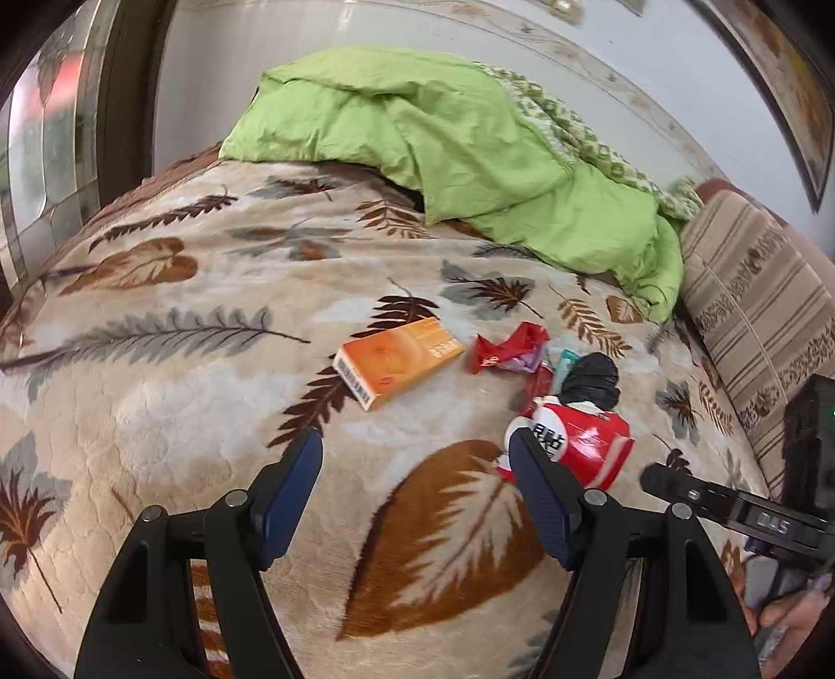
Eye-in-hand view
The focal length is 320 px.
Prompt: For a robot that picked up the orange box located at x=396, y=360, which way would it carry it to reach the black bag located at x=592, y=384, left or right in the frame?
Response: right

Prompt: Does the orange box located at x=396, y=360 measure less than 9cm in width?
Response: yes

